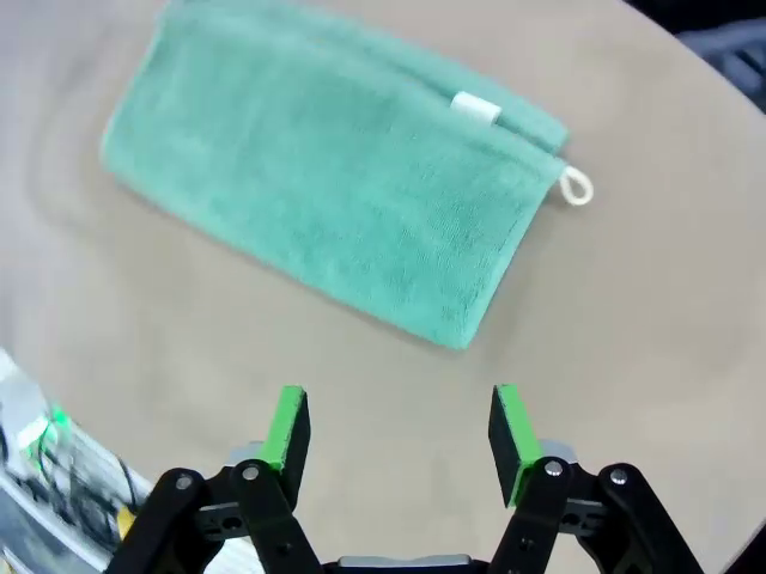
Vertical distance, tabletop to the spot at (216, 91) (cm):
0.0
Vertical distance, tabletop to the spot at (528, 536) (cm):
23.9
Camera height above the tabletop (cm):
30.9
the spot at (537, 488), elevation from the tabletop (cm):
22.3
